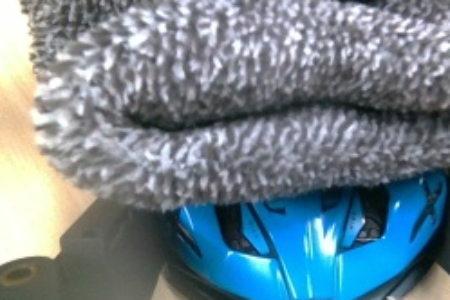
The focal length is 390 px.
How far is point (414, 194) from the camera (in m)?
0.087
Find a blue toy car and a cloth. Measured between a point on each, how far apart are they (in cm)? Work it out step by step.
Blue toy car: at (290, 261), depth ≈ 8.4 cm
Cloth: at (225, 96), depth ≈ 5.0 cm
Difference in the image plane ≈ 3.1 cm
Depth difference = 8.4 - 5.0 = 3.4 cm
Total distance = √(difference in the image plane² + depth difference²) = √(3.1² + 3.4²) = 4.6 cm
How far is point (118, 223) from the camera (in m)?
0.080
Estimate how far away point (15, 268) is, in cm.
7.2
